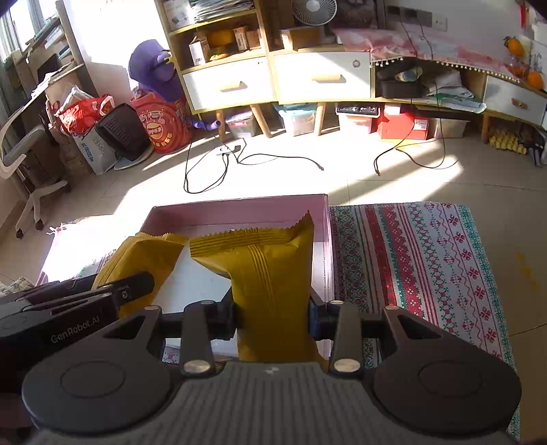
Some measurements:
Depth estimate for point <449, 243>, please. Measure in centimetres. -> 26.7
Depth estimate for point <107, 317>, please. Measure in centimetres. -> 10.7
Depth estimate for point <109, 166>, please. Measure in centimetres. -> 123.3
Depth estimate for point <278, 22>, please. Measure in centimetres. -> 71.3
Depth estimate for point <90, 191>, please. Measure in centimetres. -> 114.8
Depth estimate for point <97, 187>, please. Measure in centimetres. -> 115.9
